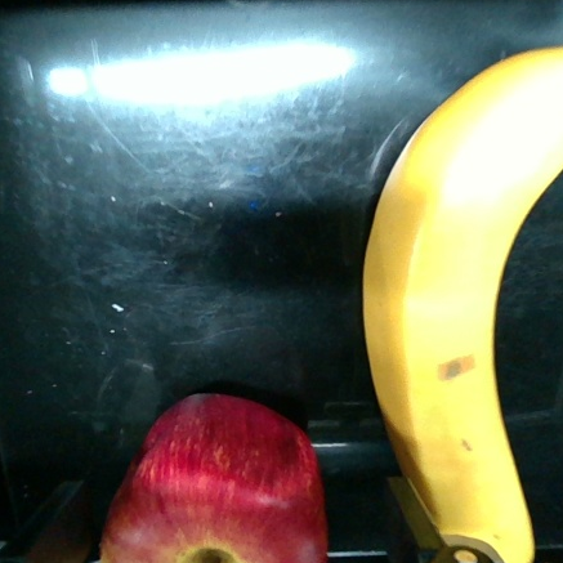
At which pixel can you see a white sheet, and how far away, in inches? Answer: I don't see a white sheet.
Is a red apple visible? Reply YES or NO. Answer: YES
